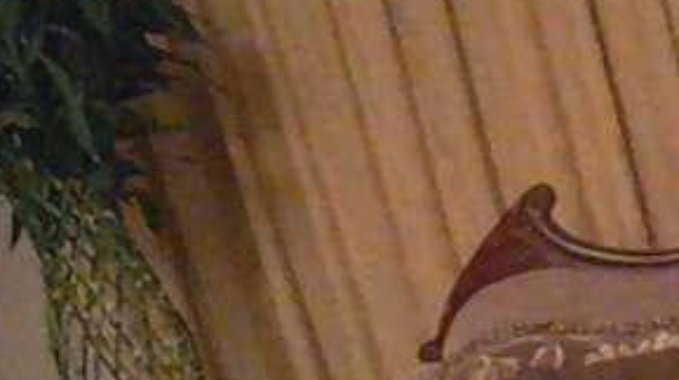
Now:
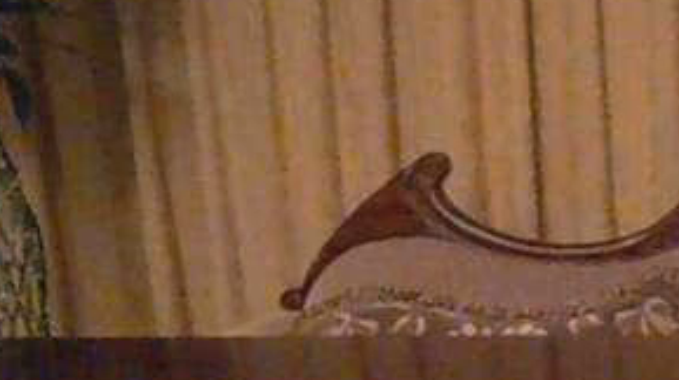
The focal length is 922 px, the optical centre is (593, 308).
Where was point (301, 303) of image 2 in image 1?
[439, 354]
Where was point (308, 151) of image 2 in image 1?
[415, 209]
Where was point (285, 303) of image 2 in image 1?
[424, 357]
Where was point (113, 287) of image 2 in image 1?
[261, 372]
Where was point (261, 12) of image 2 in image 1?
[348, 88]
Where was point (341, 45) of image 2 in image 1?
[427, 102]
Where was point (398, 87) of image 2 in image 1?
[487, 131]
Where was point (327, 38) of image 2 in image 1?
[413, 98]
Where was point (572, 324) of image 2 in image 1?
out of view
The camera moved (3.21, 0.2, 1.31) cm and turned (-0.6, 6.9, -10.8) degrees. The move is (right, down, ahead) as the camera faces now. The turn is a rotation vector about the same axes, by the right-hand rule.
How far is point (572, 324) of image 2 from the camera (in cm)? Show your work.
Match in image 1: out of view, so can't triangulate
Estimated depth ≈ 150.1 cm
